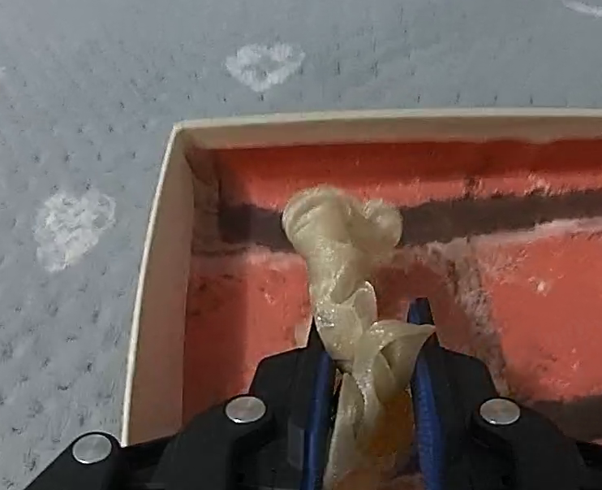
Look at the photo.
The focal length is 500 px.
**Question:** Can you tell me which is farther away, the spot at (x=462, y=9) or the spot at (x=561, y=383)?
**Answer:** The spot at (x=462, y=9).

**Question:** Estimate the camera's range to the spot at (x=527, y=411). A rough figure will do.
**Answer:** Approximately 0.07 m.

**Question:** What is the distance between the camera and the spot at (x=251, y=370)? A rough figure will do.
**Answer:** Approximately 0.15 m.

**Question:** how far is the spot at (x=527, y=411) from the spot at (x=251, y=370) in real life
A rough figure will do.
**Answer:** Approximately 0.09 m.

